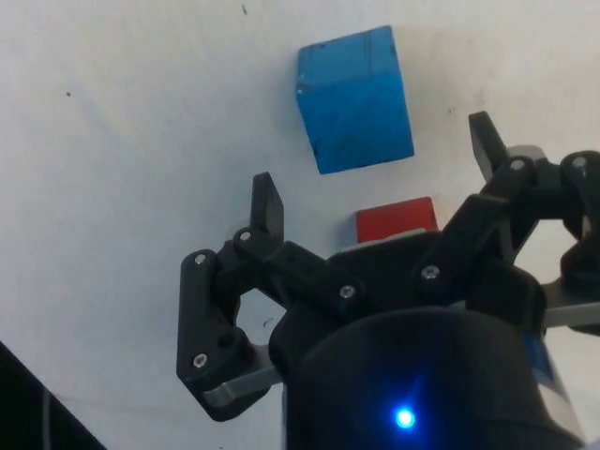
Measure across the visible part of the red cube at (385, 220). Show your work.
Physical span ~ 4.9 cm
Endpoints: (355, 225), (434, 213)
Span in pixels = sqrt((434 - 355)**2 + (225 - 213)**2) = 80 px
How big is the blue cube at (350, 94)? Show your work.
Physical span ~ 6.6 cm
Endpoints: (339, 39), (364, 165)
Span in pixels = sqrt((364 - 339)**2 + (165 - 39)**2) = 128 px
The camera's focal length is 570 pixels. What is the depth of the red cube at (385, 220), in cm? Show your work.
Distance = focal length * physical span / span in pixels = 570 * 4.9 / 80 = 34.9 cm
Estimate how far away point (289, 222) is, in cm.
38.3
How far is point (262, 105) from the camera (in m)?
0.32
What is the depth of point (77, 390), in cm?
53.2
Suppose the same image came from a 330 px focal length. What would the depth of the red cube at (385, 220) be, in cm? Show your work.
Distance = focal length * physical span / span in pixels = 330 * 4.9 / 80 = 20.2 cm
